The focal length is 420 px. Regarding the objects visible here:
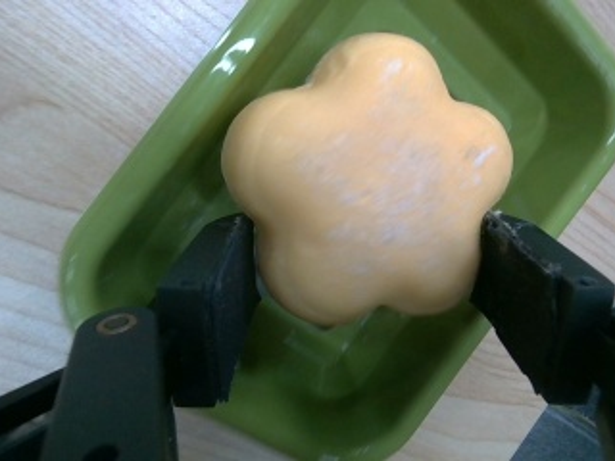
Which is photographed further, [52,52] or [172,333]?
[52,52]

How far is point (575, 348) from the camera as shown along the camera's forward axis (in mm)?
65

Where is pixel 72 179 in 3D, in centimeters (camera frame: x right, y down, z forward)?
(-6.2, -1.3, 11.5)

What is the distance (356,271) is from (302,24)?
6.6cm

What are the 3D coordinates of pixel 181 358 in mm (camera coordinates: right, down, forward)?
(-20, 20, 69)

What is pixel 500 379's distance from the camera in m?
0.15

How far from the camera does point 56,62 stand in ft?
0.36

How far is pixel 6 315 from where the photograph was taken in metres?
0.12

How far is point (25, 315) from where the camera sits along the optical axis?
119 millimetres

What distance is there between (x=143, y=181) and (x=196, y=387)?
1.54 inches

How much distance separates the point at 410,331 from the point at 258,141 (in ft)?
0.27

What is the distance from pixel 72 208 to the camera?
0.12 m

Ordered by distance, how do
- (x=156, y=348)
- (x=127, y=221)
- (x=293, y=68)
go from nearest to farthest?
(x=156, y=348) → (x=127, y=221) → (x=293, y=68)

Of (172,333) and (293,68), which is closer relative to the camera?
(172,333)

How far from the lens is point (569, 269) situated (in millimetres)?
66

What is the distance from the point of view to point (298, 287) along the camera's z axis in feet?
0.25

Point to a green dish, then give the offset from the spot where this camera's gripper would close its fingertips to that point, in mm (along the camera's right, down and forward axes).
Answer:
(571, 87), offset (54, -46, -3)

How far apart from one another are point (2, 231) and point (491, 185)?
0.12 m
